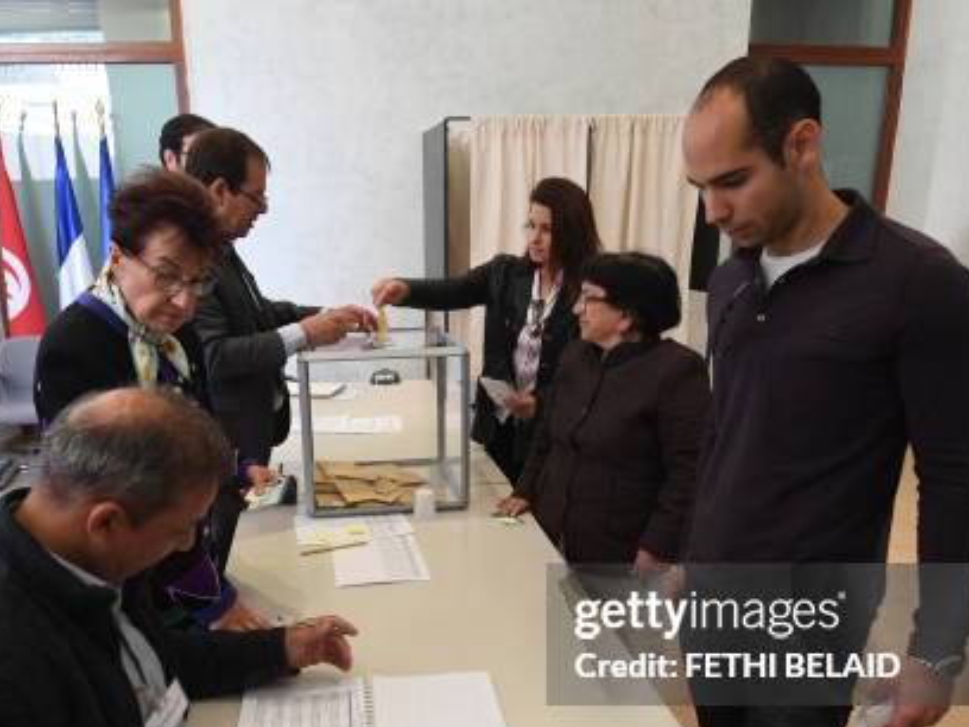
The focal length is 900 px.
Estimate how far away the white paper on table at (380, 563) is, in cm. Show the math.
Edge pixels: (332, 566), (424, 558)
True size ≈ 19.0 cm
Size in the image = √((424 - 332)² + (566 - 558)²) = 92 px
Distance from the camera = focal length · true size / size in the image = 900 · 19.0 / 92 = 185.9 cm
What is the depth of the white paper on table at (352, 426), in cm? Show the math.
Edge pixels: (312, 424), (402, 424)
True size ≈ 27.8 cm
Size in the image = 402 - 312 = 90 px
Distance from the camera = focal length · true size / size in the image = 900 · 27.8 / 90 = 278.0 cm
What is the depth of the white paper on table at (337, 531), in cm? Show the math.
Edge pixels: (295, 533), (370, 533)
True size ≈ 16.9 cm
Size in the image = 370 - 295 = 75 px
Distance from the camera = focal length · true size / size in the image = 900 · 16.9 / 75 = 202.8 cm
